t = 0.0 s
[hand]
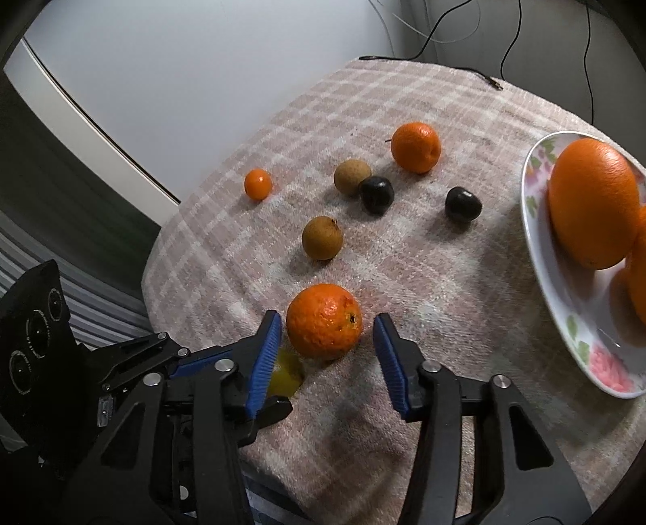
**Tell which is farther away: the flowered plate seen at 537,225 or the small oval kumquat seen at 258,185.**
the small oval kumquat

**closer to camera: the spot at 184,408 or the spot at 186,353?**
the spot at 184,408

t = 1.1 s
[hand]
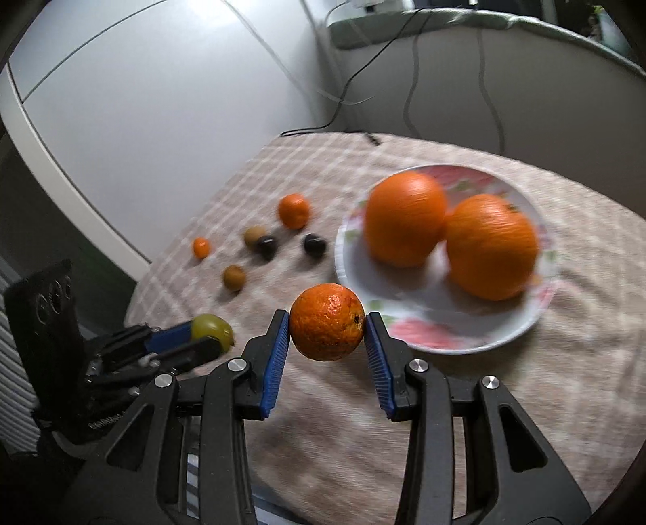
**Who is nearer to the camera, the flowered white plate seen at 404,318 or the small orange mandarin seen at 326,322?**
the small orange mandarin

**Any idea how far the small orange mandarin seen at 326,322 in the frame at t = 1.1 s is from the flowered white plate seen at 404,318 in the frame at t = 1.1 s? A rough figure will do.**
0.07 m

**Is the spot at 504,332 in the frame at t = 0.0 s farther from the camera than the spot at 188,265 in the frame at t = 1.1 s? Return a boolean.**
false

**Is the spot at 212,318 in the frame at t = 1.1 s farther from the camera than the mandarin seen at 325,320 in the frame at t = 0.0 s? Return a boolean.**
true

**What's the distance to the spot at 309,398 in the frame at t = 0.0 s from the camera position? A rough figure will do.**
0.12 m

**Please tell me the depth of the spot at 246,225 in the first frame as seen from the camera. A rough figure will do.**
0.20 m

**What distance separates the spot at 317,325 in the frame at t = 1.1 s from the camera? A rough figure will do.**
0.11 m

